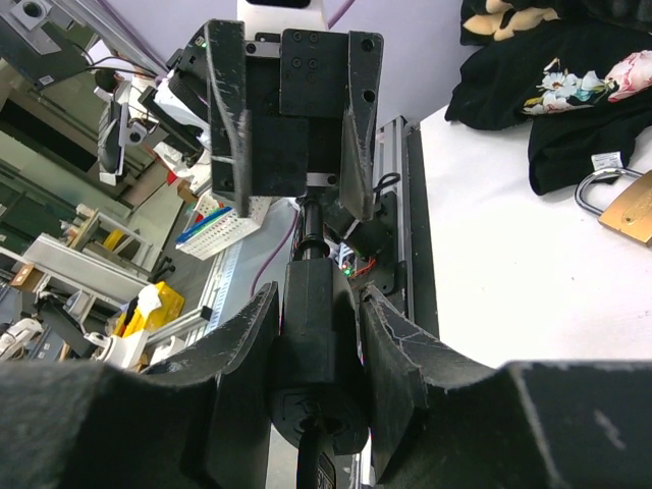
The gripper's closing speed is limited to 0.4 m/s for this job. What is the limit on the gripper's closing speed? The gripper's closing speed is limited to 0.4 m/s.
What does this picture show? A robot's wrist view of a workspace, with dark gripper parts holding a black tool-like object beside a white table with a padlock and some cloth on it, and a cluttered room behind.
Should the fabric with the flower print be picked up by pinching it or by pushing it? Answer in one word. Pinching
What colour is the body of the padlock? Brassy gold
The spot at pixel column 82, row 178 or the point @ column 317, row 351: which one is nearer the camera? Comparing the spot at pixel column 82, row 178 with the point @ column 317, row 351, the nearer to the camera is the point @ column 317, row 351.
